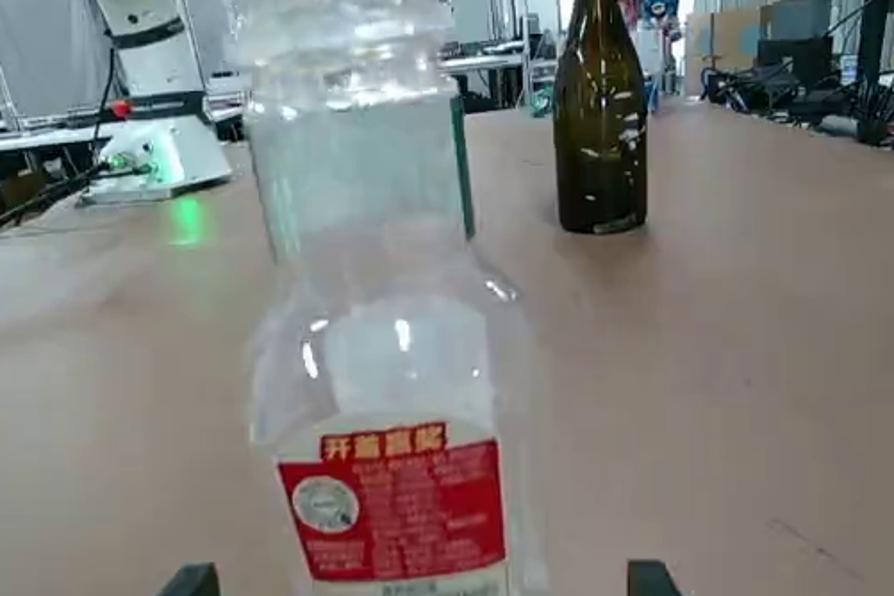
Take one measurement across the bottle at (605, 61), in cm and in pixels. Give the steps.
True size ~ 7.0 cm
Endpoints: (559, 63), (637, 61)
Size in the image = sqrt((637 - 559)**2 + (63 - 61)**2) = 78 px
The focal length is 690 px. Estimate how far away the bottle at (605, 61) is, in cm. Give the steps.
Distance from the camera = focal length * true size / size in the image = 690 * 7.0 / 78 = 61.9 cm
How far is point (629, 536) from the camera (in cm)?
26.7
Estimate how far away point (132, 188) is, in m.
1.058
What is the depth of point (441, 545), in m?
0.135
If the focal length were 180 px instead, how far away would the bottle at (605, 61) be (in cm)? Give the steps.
Distance from the camera = focal length * true size / size in the image = 180 * 7.0 / 78 = 16.2 cm
